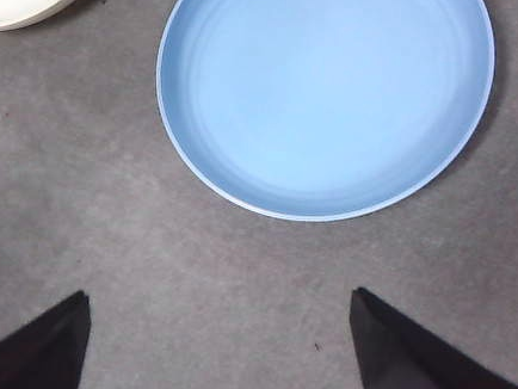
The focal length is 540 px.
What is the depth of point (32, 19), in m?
0.383
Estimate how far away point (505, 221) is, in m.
0.302
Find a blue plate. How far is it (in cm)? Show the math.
Position in the image: (325, 61)
Edges: (158, 66), (493, 66)
Apparent span = 493 - 158 = 335 px
Real span ≈ 19.9 cm
Depth = focal length · real span / apparent span = 540 · 19.9 / 335 = 32.1 cm
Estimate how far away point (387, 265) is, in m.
0.311
